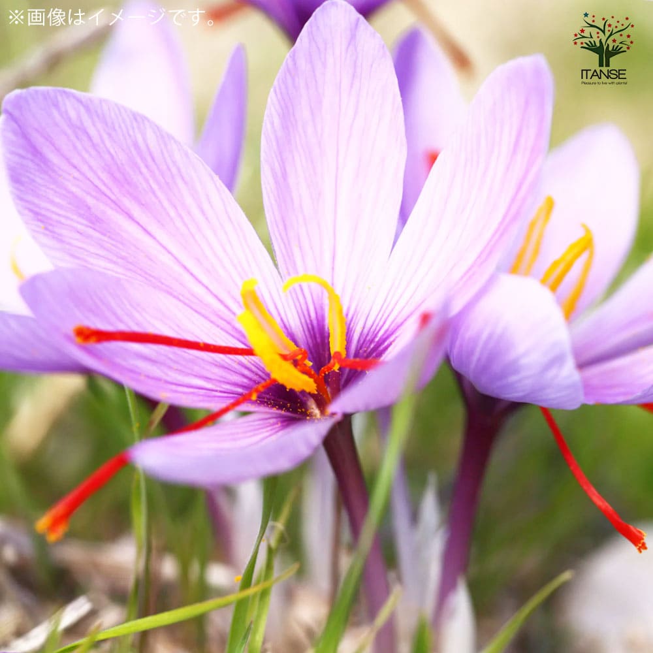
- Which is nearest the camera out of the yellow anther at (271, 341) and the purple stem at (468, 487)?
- The yellow anther
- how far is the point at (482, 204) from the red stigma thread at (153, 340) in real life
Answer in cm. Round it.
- 4 centimeters
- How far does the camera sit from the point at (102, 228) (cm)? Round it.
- 15 centimeters
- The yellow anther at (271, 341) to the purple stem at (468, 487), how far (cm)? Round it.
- 4 centimeters
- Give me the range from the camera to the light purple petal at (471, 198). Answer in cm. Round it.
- 14 centimeters
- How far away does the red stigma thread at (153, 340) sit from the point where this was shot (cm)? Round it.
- 14 centimeters
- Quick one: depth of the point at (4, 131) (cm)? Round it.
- 14 centimeters
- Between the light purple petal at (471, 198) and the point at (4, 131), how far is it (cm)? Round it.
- 6 centimeters
